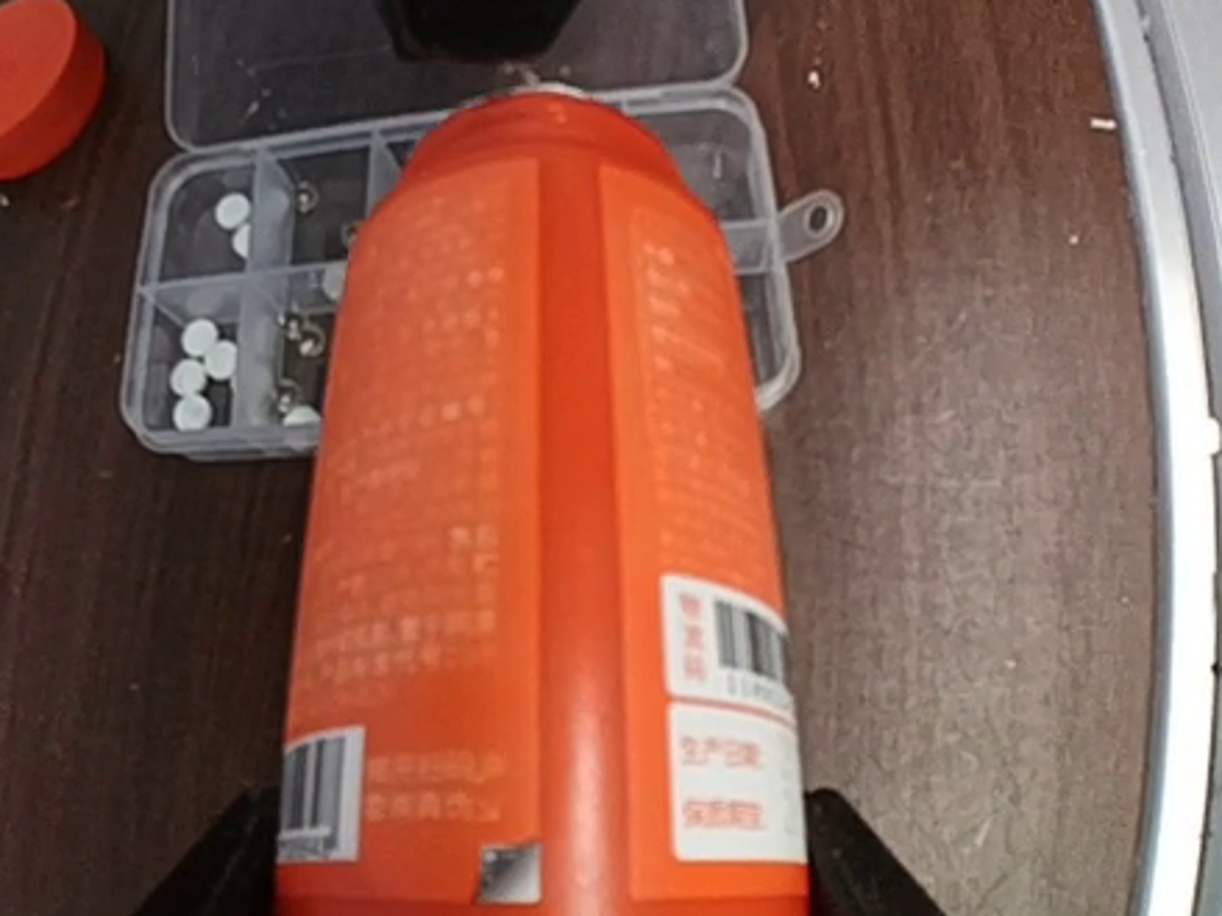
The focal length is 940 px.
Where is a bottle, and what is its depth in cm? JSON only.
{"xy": [544, 755], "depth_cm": 6.7}
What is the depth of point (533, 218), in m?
0.098
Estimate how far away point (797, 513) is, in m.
0.163
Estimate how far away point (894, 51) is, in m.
0.193
